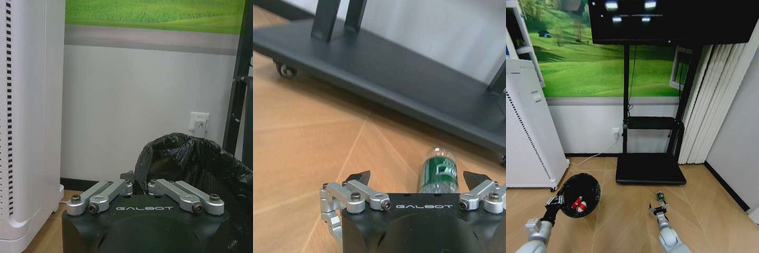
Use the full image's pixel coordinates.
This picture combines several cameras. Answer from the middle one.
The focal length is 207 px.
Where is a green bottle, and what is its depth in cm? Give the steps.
Location: (439, 170)
Opposite edges: (421, 174), (457, 174)
Size in the image = 457 − 421 = 36 px
True size ≈ 5.6 cm
Depth = focal length × true size ÷ size in the image = 207 × 5.6 ÷ 36 = 32.2 cm
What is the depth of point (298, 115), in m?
0.372
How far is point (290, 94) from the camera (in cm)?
41.1
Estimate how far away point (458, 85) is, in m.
0.610
